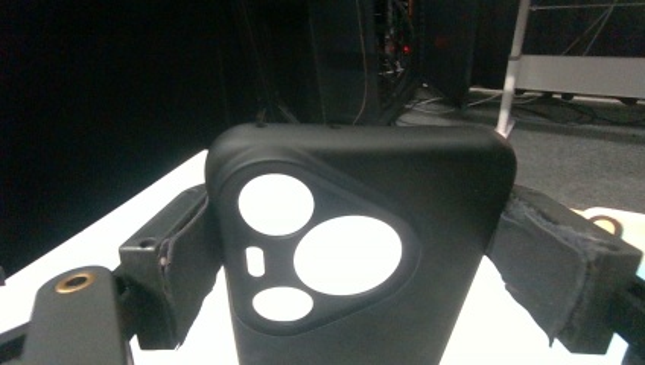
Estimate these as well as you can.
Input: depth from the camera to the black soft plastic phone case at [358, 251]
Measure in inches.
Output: approximately 3.4 in
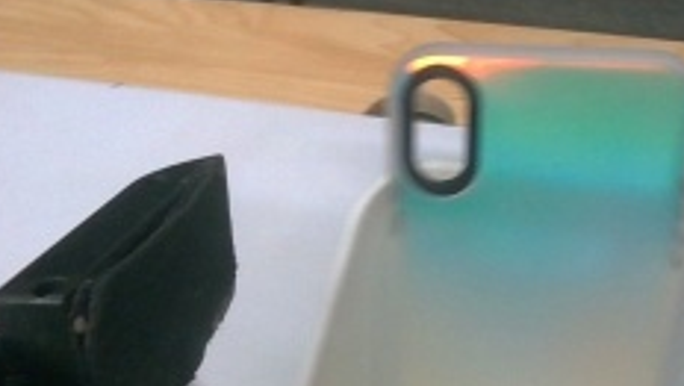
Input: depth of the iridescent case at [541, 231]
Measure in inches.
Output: approximately 6.2 in
